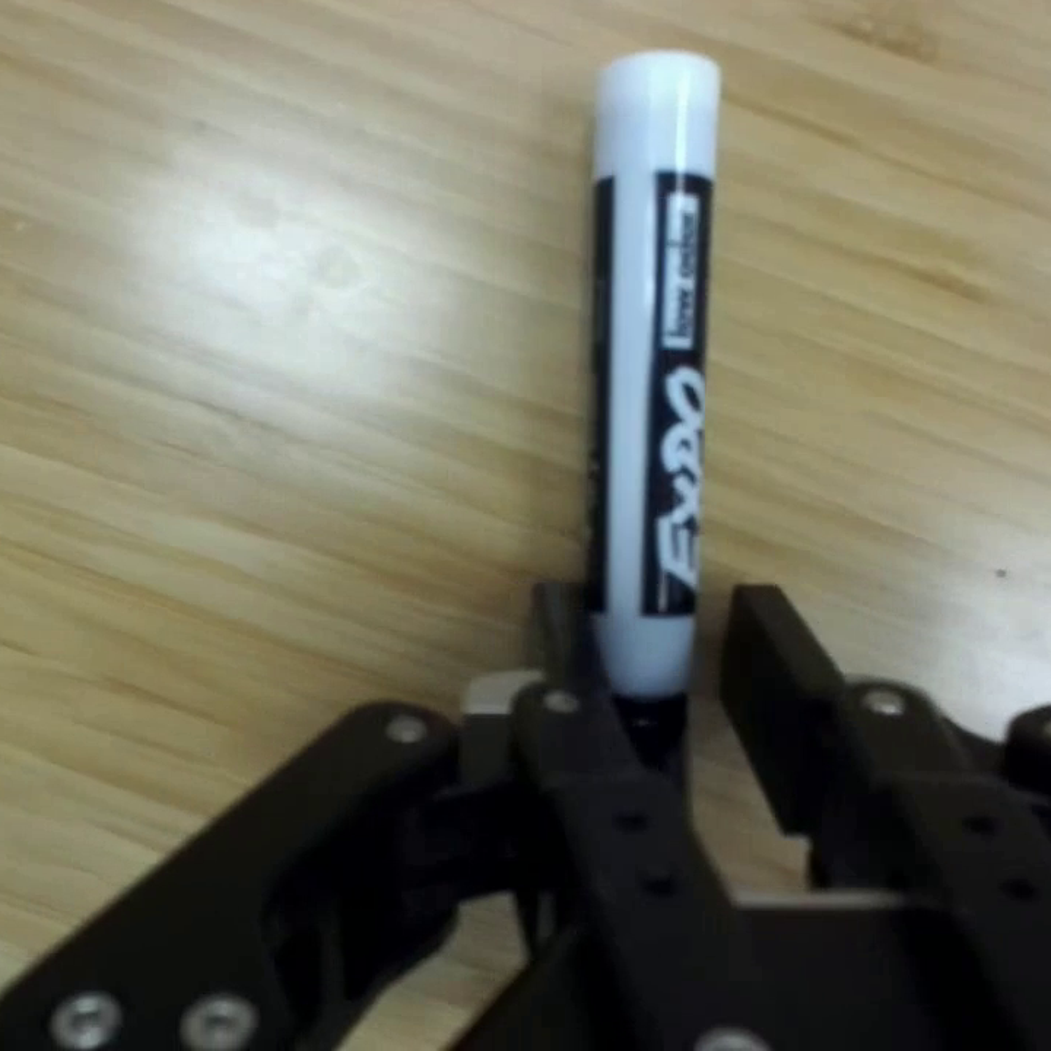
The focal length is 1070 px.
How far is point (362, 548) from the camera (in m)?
0.166
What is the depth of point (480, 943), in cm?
16.8
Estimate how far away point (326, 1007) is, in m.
0.103
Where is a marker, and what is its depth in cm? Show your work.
Position in the image: (650, 352)
Edges: (594, 377), (704, 381)
Size in the image = √((704 − 594)² + (381 − 377)²) = 110 px
True size ≈ 1.5 cm
Depth = focal length × true size / size in the image = 1070 × 1.5 / 110 = 14.6 cm
